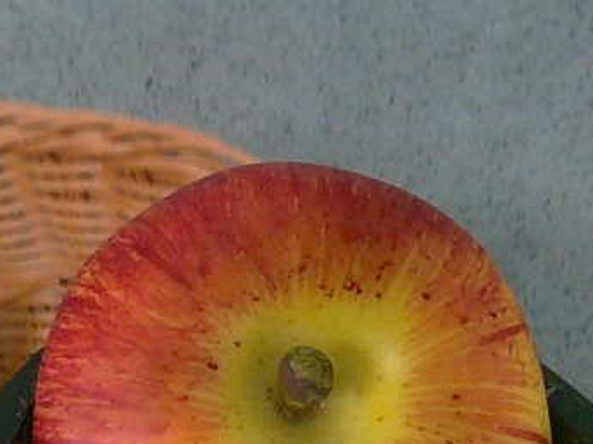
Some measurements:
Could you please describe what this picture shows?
A red and yellow apple with a short stem is seen close up between dark gripper fingers, with an orange-brown woven basket and a speckled grey surface behind it.

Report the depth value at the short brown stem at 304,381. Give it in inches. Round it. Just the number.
3

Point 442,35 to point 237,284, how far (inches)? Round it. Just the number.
9

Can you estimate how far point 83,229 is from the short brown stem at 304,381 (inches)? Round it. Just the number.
5

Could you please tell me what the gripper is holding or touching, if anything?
A red and yellow apple

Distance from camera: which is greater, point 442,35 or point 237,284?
point 442,35

